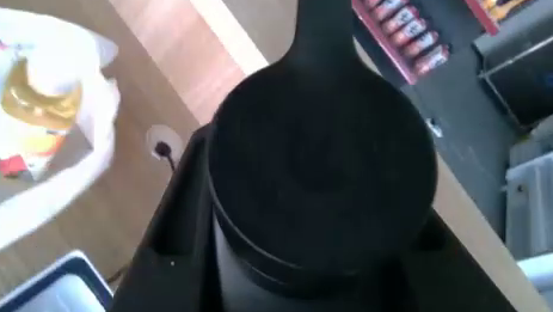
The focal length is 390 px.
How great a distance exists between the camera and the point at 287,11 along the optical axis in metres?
0.36

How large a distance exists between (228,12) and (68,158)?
0.804 ft

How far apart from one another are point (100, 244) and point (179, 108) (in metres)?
0.22

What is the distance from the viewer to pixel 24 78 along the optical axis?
28.3cm

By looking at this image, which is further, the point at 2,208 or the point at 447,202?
the point at 447,202

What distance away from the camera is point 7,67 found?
38.5cm

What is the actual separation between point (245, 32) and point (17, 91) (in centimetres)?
17.9

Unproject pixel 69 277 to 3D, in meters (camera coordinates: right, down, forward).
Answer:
(-0.183, 0.108, 0.330)

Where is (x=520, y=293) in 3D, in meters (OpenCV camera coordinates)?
(0.250, 0.142, 0.420)

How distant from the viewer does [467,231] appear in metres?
0.40

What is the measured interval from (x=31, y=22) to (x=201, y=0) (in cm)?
16.0

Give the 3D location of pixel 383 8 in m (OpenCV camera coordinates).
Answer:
(0.510, -0.707, 1.909)

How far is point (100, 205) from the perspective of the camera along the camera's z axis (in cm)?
42.6

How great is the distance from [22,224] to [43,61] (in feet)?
0.46

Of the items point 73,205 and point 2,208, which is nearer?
point 2,208

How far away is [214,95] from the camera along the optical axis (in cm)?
52.1

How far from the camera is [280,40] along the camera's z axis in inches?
13.11

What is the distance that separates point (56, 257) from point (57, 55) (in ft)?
0.67

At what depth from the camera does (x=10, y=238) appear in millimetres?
305

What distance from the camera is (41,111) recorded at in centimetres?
29.4
